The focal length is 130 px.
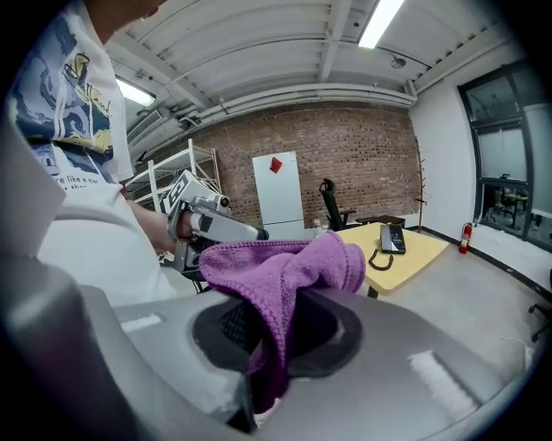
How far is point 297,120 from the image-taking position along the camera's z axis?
1.747 meters

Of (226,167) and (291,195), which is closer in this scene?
(291,195)

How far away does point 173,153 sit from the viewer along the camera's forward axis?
6.484 feet

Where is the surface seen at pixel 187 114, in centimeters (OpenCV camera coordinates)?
(-140.0, -158.9, 142.2)

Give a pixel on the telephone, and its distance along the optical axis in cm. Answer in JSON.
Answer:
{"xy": [392, 238], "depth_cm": 51.6}

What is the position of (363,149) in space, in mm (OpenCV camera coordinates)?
(1353, -1116, 1758)

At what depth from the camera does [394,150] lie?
1677 mm

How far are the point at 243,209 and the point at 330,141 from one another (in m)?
1.772

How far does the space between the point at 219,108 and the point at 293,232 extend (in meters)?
2.016

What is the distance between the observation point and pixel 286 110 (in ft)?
5.648

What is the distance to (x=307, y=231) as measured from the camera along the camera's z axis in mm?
2118

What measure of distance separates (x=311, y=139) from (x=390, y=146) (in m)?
1.411

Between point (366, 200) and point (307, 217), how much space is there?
1050mm

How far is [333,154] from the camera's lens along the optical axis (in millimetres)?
1830

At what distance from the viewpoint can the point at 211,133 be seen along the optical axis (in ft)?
6.146

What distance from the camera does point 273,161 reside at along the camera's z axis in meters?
1.369

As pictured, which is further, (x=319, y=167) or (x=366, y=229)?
(x=319, y=167)

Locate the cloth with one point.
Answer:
(284,263)

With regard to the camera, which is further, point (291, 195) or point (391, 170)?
point (391, 170)
